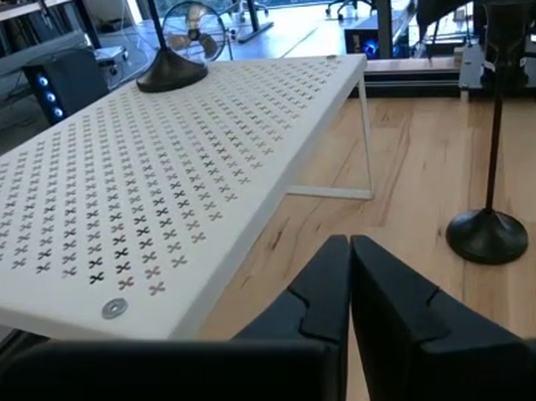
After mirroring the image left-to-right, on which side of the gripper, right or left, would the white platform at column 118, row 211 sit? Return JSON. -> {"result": "right"}
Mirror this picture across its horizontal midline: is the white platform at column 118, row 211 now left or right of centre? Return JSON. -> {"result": "left"}
